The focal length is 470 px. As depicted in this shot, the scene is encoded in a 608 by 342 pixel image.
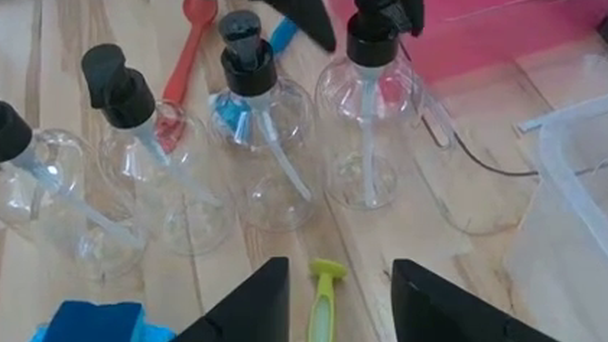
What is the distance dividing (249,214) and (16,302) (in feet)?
0.687

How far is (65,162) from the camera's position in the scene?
0.304 metres

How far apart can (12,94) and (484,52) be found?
51.1 centimetres

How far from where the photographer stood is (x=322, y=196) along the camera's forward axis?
421mm

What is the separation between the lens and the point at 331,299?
36.5 cm

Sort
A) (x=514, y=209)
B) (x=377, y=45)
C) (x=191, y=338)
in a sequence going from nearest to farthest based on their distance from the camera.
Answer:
(x=191, y=338), (x=377, y=45), (x=514, y=209)

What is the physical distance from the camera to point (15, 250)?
405 millimetres

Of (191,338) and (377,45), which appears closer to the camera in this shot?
(191,338)

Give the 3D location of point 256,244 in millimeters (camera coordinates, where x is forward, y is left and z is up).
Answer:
(398, 41, -64)

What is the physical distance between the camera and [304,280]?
1.243 feet

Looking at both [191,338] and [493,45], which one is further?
[493,45]

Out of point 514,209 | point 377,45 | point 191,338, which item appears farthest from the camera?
point 514,209

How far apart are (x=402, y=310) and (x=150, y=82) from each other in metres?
0.473

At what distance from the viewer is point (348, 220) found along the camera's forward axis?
406mm

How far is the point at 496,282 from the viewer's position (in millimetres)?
369

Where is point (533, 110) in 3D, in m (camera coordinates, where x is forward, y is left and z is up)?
(0.461, -0.223, 0.059)

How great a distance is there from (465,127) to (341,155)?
12.3 centimetres

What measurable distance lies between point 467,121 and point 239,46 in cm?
27.3

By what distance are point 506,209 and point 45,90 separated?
0.491m

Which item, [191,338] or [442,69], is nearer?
[191,338]

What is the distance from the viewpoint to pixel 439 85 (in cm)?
48.7

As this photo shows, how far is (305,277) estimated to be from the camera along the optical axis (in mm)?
380

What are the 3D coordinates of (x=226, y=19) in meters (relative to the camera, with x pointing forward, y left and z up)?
(0.277, 0.046, 0.089)
